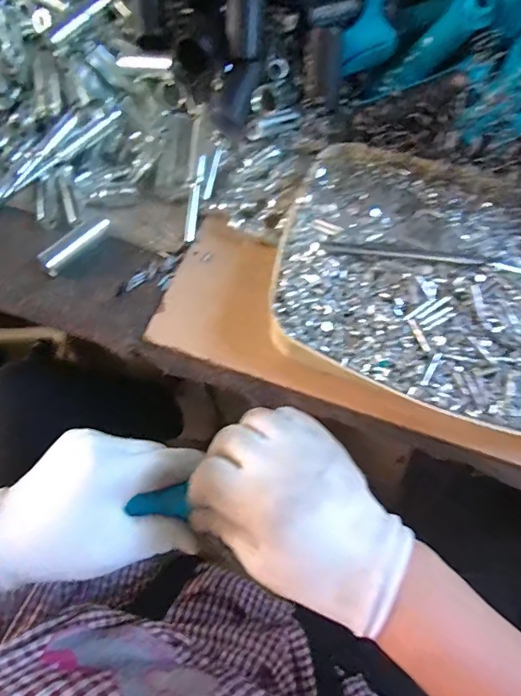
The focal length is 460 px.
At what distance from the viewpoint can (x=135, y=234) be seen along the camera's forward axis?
17.74 inches

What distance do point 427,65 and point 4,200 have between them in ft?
1.448

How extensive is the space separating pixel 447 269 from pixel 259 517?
0.252 meters

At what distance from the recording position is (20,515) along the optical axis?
0.262m

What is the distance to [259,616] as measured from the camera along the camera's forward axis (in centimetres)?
40.2

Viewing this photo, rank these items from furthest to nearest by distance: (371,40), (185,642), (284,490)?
1. (371,40)
2. (185,642)
3. (284,490)

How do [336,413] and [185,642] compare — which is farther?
[336,413]

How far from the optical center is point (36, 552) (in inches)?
10.19

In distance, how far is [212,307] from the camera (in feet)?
1.387

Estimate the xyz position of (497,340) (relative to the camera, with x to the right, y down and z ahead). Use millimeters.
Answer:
(178, -6, 347)

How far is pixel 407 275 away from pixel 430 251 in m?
0.035

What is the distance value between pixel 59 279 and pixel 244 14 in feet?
0.952

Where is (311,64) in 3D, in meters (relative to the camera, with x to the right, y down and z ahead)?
(0.047, -0.262, 0.427)

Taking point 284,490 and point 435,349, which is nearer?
point 284,490

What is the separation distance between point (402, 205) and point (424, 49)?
17.2cm

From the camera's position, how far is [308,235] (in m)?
0.390

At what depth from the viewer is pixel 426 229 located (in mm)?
390

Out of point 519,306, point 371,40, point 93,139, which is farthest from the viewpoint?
point 93,139

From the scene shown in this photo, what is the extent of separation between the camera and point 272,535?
224mm

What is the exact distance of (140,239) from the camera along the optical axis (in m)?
0.448

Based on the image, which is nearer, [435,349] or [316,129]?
[435,349]

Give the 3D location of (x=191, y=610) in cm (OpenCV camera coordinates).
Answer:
(-6.0, 22.9, 40.2)

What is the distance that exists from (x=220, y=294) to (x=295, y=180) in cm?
13.5
